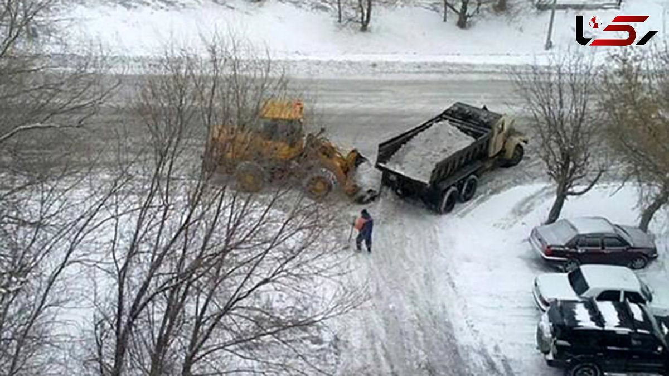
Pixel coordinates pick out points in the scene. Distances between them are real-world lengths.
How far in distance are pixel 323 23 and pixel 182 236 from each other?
1925cm

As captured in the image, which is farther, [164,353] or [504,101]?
[504,101]

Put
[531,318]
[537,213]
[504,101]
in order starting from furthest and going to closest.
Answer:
[504,101]
[537,213]
[531,318]

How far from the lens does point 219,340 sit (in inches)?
648

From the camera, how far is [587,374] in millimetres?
17453

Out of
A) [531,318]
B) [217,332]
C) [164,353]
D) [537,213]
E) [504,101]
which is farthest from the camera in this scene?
[504,101]

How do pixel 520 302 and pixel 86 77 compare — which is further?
pixel 86 77

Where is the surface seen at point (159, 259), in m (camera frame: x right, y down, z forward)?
(-2.63, 1.08, 13.23)

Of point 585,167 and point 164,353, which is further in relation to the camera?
point 585,167

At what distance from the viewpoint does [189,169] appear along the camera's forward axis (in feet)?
58.8

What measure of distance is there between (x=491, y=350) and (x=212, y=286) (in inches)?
280

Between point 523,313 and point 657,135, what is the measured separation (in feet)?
16.0

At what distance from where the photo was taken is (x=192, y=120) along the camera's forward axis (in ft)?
56.9

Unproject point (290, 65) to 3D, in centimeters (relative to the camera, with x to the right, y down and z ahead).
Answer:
(-149, -411, 2959)

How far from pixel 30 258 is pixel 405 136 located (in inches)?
447

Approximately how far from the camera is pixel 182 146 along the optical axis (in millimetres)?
16656

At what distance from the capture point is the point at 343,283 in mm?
19766

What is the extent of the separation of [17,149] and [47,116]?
0.90m

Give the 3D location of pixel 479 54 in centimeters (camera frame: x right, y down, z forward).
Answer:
(522, -482, 3180)

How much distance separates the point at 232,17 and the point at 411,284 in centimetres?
1552

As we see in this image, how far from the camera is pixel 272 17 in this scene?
32.2 m

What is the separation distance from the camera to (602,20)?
111 feet

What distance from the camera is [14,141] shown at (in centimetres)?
1833
